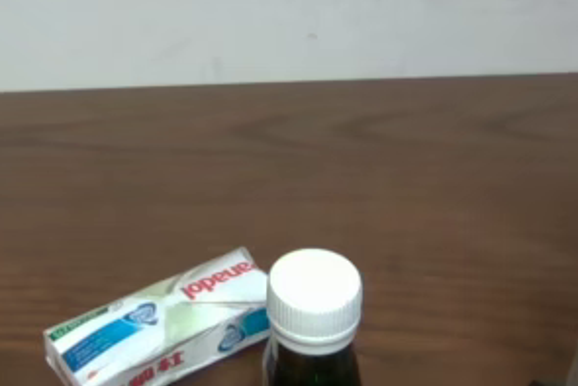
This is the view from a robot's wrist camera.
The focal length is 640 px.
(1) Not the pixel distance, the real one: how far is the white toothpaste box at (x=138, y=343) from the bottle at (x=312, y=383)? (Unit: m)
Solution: 0.109 metres
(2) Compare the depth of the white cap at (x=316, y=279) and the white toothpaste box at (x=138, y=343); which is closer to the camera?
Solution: the white cap
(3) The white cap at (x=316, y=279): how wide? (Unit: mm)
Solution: 27 millimetres
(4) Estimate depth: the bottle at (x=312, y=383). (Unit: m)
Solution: 0.200 metres
